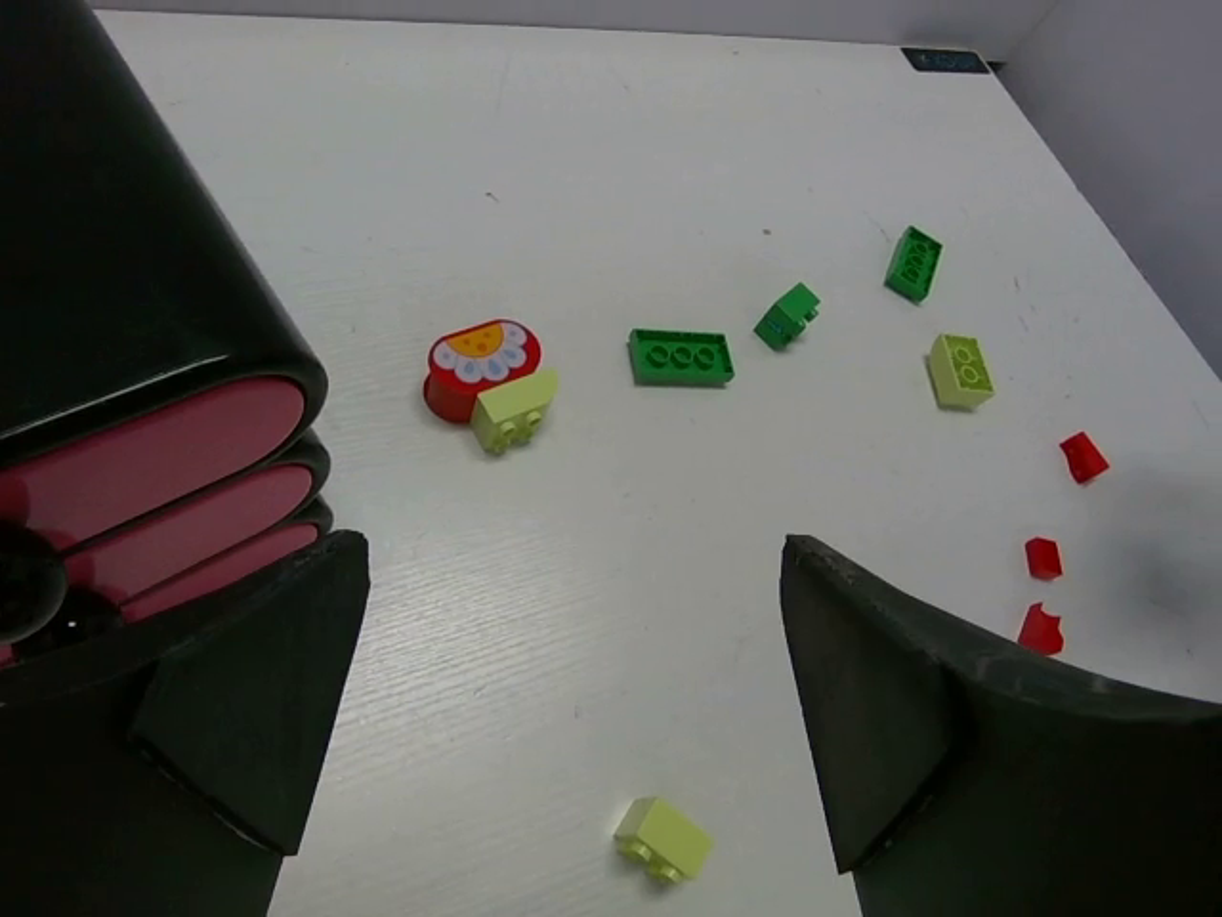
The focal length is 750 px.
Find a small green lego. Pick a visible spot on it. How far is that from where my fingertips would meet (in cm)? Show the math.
Where the fingertips would meet: at (569, 550), depth ≈ 14.9 cm
Small green lego: at (655, 835), depth ≈ 32.2 cm
Forward = object depth - fingertip depth = 32.2 - 14.9 = 17.3 cm
Right of the fingertips ≈ 3.1 cm
Down from the fingertips ≈ 14.3 cm
Straight-line distance = √(forward² + right² + down²) = √(17.3² + 3.1² + 14.3²) = 22.7 cm
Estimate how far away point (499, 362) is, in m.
0.401
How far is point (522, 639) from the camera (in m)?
0.374
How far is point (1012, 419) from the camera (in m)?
0.546
